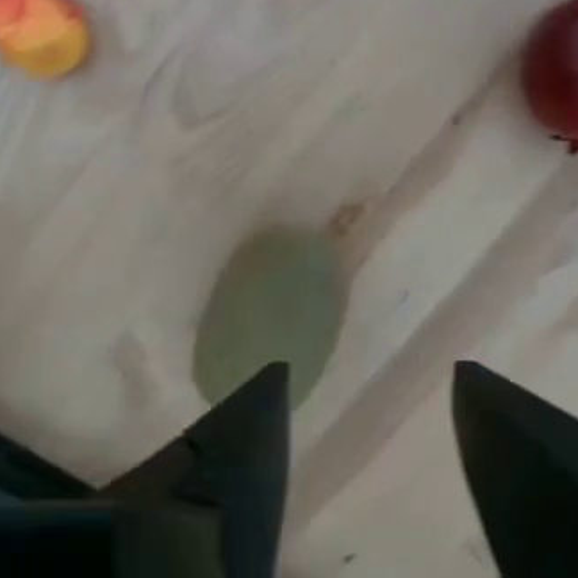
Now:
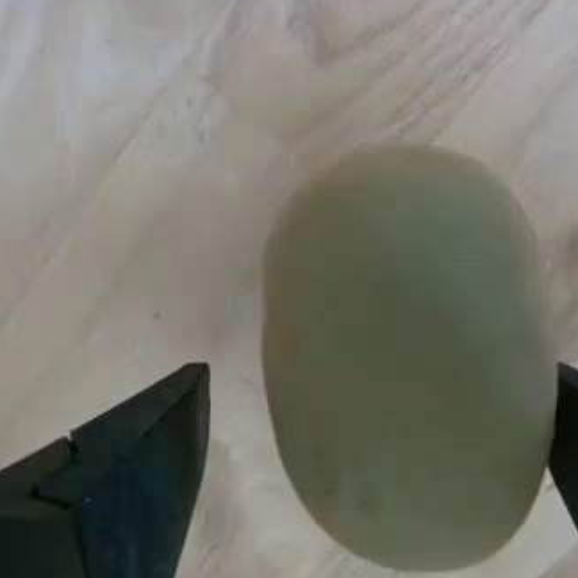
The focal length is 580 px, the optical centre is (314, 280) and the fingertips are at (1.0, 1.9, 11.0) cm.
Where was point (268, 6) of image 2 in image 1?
[158, 99]
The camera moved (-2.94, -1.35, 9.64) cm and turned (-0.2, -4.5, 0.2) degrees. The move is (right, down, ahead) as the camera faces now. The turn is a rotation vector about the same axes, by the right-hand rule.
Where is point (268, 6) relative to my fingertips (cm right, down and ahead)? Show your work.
Same point in image 1: (158, 99)
Lens distortion: small
With the camera's turn undone = (158, 99) rotated by (0.2, 4.5, -0.2) degrees = (205, 100)
Parallax in y = 100 − 6 = 94 px
Pixels from centre = 100 − 280 = -180 px
Depth = (focal length × move down − pixels from centre × move ahead) ÷ parallax = (580 × (-1.35) − (-180) × 9.64) ÷ 94 = (-783 − (-1735.2)) ÷ 94 = 952.2 ÷ 94 = 10.1 cm
Right of the camera = (x − centre x) × depth ÷ focal length = (268 − 314) × 10.1 ÷ 580 = -0.8 cm
Down from the camera = (y − centre y) × depth ÷ focal length = (6 − 280) × 10.1 ÷ 580 = -4.8 cm
From the fingertips = (right, down, depth) − fingertips = (-0.8, -4.8, 10.1) − (1.0, 1.9, 11.0) = (-1.8, -6.7, -0.9) cm
Is that point where the fingertips would close? no
